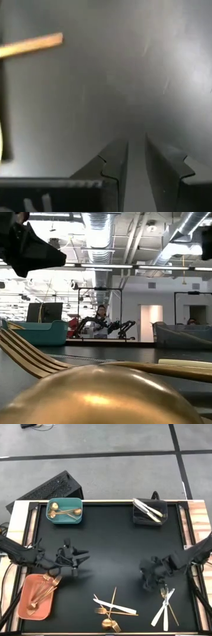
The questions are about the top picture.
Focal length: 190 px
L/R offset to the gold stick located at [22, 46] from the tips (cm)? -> Close to 11.9 cm to the left.
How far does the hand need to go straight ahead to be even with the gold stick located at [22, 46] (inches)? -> 5.0 in ahead.
